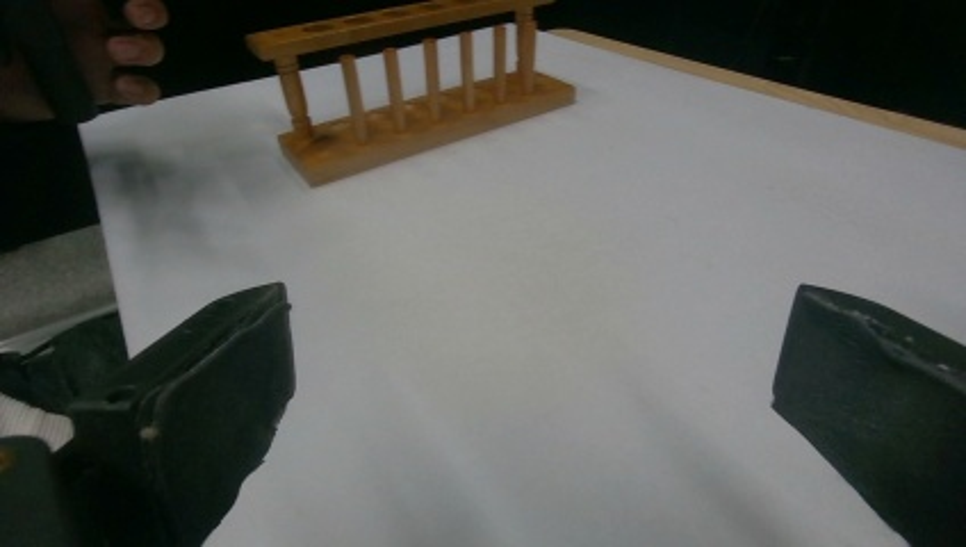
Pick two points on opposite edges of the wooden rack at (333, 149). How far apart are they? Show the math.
True span: about 20.1 cm
Edges: (288, 108), (534, 50)
Span in the image = sqrt((534 - 288)^2 + (108 - 50)^2) = 253 px
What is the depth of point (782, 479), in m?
0.166
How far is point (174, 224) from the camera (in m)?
0.305
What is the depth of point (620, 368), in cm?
20.6
